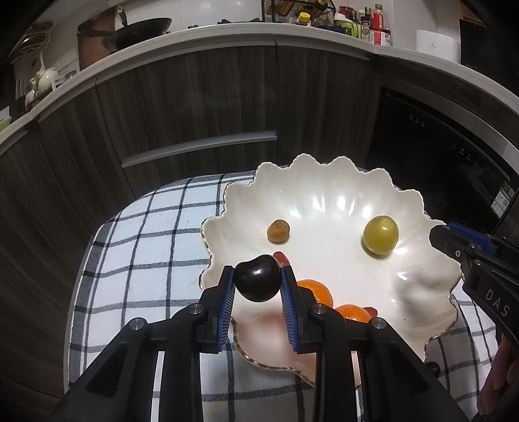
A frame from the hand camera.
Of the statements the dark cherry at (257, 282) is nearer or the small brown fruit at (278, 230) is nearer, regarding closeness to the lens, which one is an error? the small brown fruit is nearer
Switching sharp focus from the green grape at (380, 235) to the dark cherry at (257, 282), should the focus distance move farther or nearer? nearer
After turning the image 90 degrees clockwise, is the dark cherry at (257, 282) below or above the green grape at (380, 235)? above
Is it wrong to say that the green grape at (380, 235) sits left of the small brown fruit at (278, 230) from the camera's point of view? yes
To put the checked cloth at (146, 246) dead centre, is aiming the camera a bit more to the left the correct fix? yes
